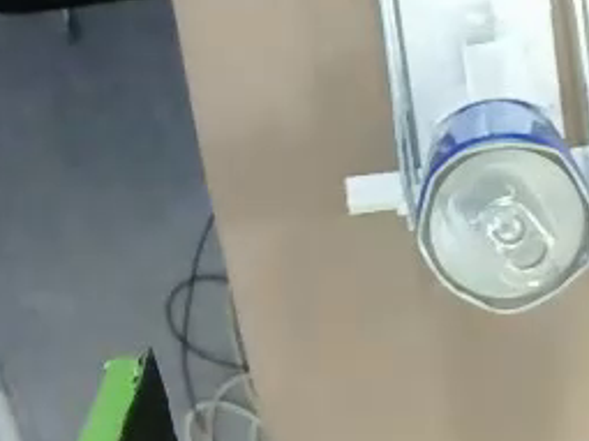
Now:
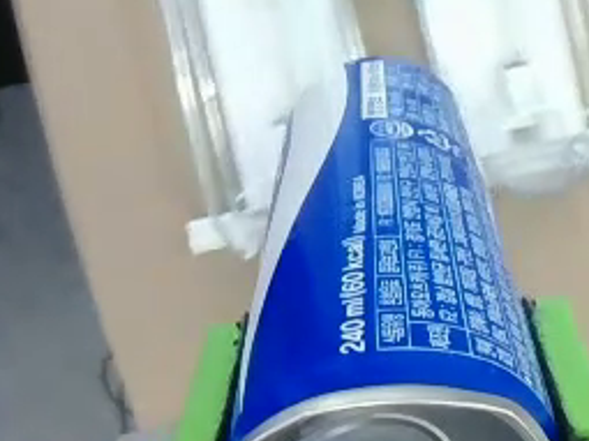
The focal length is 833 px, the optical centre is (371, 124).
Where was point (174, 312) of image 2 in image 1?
[315, 282]
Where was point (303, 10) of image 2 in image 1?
out of view
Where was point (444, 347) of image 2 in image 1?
out of view
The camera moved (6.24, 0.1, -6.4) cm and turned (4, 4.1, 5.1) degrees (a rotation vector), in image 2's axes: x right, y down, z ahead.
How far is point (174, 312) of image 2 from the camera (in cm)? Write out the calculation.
Match in image 1: (315, 282)
Lens distortion: too large to triangulate
Estimated depth ~ 44.5 cm
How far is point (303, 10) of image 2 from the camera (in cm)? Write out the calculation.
Match in image 1: out of view, so can't triangulate
Estimated depth ~ 42.0 cm
